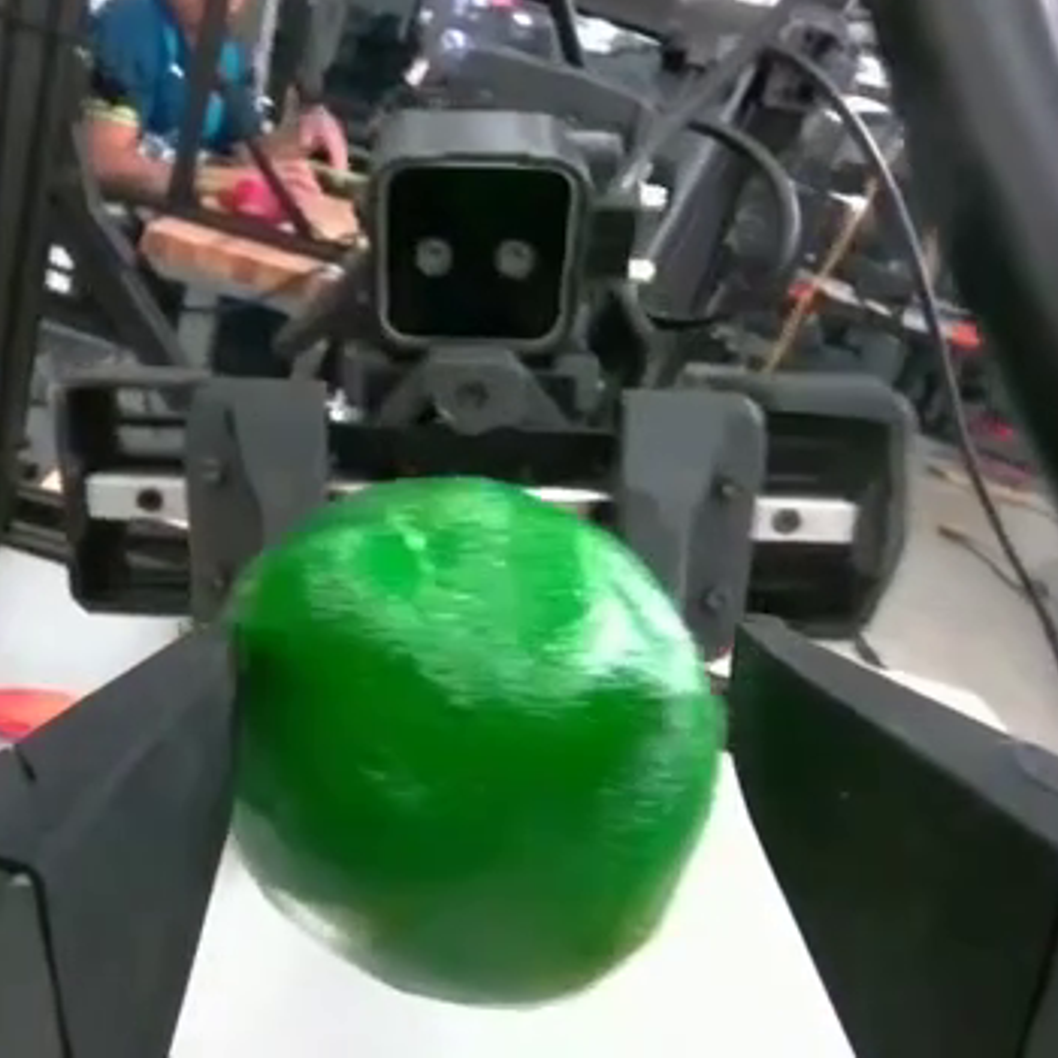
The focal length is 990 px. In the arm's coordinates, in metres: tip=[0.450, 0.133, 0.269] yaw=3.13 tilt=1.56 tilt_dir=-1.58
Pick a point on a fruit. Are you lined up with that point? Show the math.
Fruit: pixel (482, 723)
Where the gripper would land if lowered straight down: (507, 671)
Error right in the picture ≈ -0.004 m
Error up in the picture ≈ -0.010 m
Picture right, in the arm's axes = (cos(yaw), sin(yaw)) = (cos(3.13), sin(3.13)) = (-1.000, 0.012)
Picture up, in the arm's axes = (-sin(yaw), cos(yaw)) = (-0.012, -1.000)
Move = error right · picture right + error up · picture up = -0.004 · (-1.000, 0.012) + (-0.010) · (-0.012, -1.000) = (0.004, 0.010) m
New position = tip + move = (0.450, 0.133) + (0.004, 0.010) = (0.454, 0.143) m
Length of the move = √(0.004² + 0.010²) = 0.011 m
Lined up (within 0.02 m)? 0.011 < 0.02, so yes
